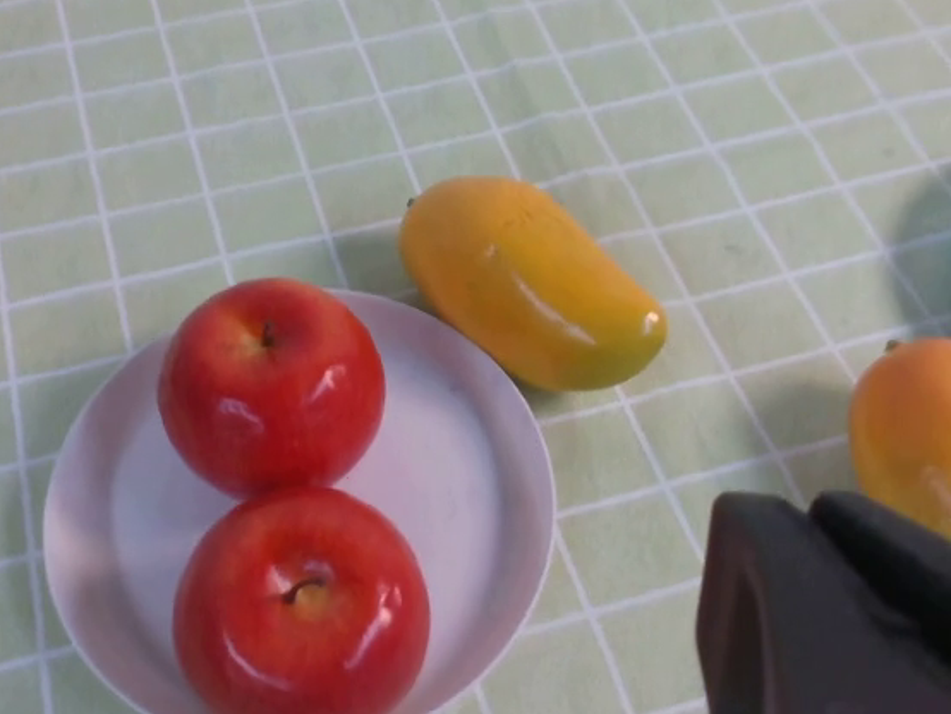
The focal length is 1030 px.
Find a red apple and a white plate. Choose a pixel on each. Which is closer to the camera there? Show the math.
Red apple: at (273, 381), depth ≈ 33.3 cm
White plate: at (457, 464), depth ≈ 39.8 cm
Comparison: 33.3 < 39.8
Closer: red apple
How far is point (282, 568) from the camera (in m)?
0.302
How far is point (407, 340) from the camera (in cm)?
42.0
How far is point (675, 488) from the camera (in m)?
0.393
